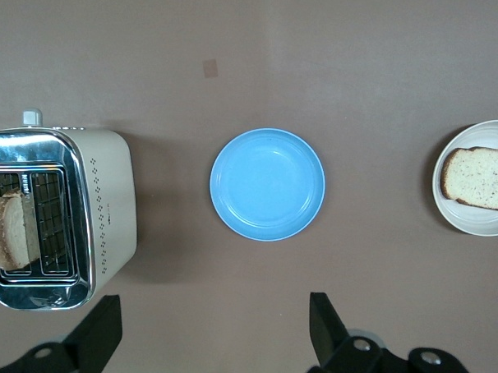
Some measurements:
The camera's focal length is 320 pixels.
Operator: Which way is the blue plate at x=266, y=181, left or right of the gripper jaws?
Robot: Right.
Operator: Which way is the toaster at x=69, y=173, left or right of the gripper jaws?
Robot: Left.
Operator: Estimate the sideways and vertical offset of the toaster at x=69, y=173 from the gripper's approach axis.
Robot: Left 20.4cm / up 4.8cm.
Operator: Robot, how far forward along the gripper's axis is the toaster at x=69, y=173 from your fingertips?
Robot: 24.4cm.
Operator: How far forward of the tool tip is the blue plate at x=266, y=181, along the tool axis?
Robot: 40.6cm.
